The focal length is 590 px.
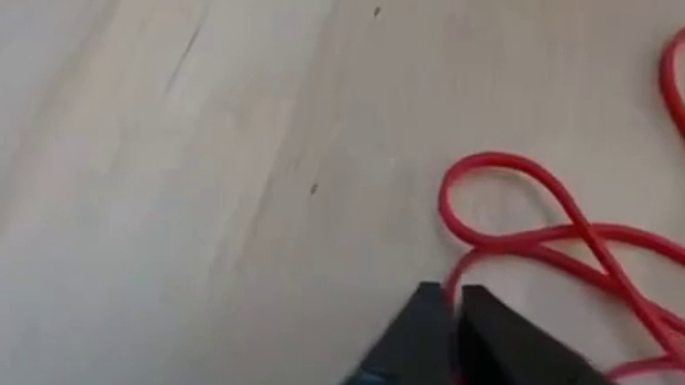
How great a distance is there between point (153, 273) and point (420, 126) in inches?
2.35

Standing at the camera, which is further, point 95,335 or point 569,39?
point 569,39

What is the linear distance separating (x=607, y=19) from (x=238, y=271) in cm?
9.8

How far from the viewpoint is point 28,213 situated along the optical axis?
0.384 feet

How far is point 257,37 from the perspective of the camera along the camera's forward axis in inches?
5.11

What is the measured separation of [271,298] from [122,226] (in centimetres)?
3.2

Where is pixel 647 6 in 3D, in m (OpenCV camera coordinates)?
(0.070, -0.043, 0.133)

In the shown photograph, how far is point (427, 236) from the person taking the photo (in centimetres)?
11.5

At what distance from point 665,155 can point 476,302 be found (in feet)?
0.196

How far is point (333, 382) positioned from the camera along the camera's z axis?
0.348 ft

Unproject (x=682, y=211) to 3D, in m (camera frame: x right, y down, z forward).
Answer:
(0.070, 0.004, 0.117)

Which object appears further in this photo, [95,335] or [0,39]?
[0,39]

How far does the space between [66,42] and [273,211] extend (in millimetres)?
58

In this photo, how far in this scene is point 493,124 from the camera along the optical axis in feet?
0.403

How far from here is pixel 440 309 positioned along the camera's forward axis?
9.2 cm

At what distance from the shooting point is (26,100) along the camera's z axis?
0.125 metres

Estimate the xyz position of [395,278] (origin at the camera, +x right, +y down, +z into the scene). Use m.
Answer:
(0.010, 0.017, 0.112)

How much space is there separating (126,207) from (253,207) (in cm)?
2.4

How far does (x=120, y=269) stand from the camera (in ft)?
0.371

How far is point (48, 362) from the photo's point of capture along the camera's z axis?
10.8 centimetres
